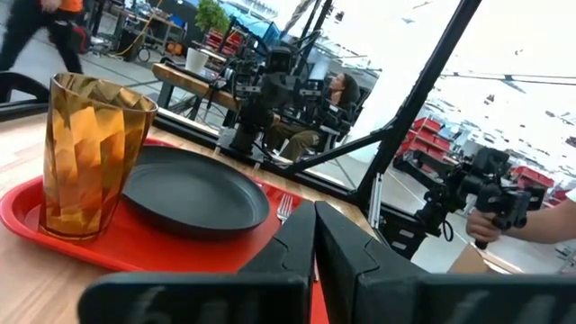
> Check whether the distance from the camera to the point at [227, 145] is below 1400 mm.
Yes
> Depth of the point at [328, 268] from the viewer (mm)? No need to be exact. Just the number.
84
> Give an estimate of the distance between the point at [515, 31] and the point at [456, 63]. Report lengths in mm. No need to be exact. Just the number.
738
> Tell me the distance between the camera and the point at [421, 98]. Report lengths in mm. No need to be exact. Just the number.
740
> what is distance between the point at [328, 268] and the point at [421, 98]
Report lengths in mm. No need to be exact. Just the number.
759
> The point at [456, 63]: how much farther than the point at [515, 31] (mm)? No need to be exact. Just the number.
563
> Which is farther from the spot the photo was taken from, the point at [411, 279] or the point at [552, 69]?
point at [552, 69]
